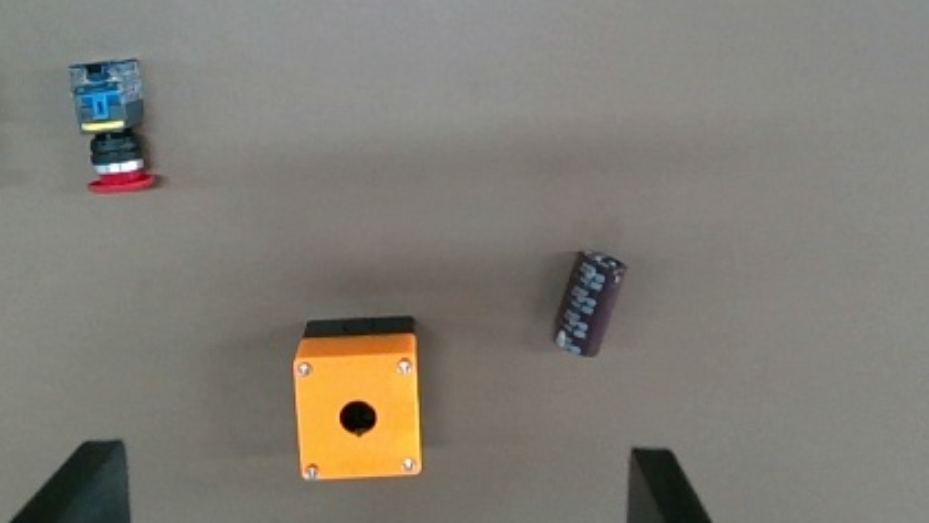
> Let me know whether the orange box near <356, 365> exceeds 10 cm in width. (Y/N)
N
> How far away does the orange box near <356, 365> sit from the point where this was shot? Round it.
50 cm
